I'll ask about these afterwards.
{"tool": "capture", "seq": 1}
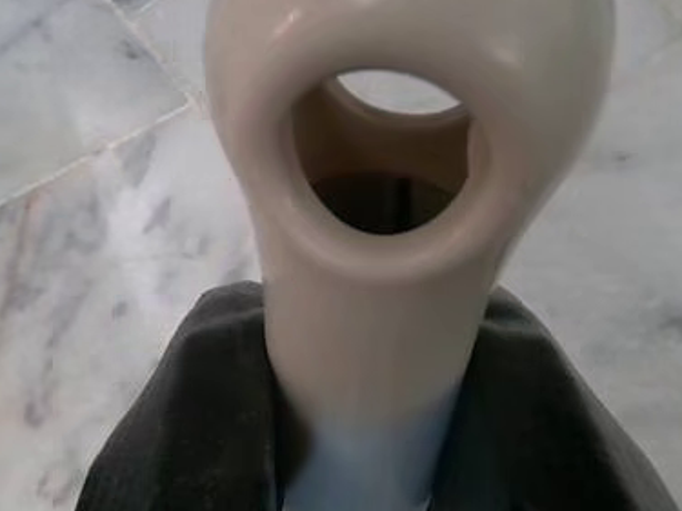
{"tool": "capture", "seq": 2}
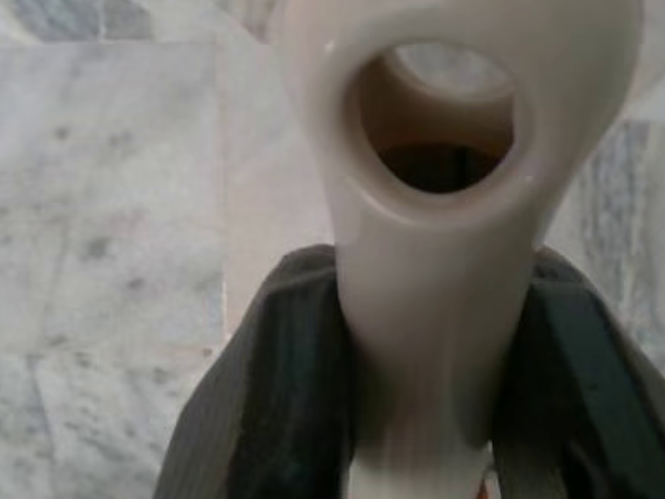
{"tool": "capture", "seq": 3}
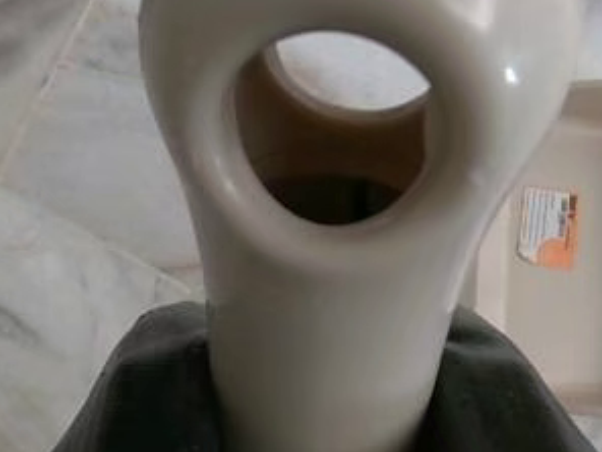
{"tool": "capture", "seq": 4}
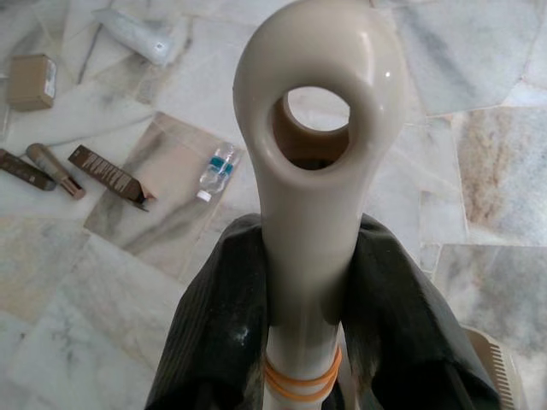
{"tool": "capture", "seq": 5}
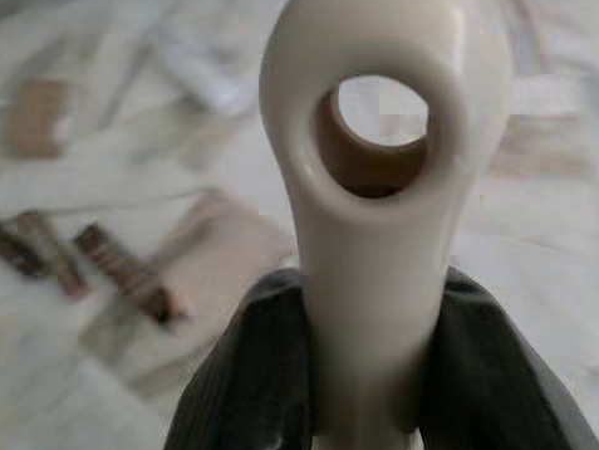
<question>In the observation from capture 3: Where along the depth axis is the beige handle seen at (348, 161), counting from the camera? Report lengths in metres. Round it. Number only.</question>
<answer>0.07</answer>
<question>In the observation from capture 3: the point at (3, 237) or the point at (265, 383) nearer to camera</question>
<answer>point at (265, 383)</answer>
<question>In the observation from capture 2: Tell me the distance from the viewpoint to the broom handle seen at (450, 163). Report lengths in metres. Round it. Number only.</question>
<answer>0.07</answer>
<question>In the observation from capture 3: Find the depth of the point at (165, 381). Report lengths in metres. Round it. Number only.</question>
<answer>0.07</answer>
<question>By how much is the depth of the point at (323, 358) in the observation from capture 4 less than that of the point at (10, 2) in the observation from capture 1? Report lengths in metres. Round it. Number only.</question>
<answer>0.60</answer>
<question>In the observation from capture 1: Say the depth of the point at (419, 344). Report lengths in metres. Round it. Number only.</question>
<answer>0.07</answer>
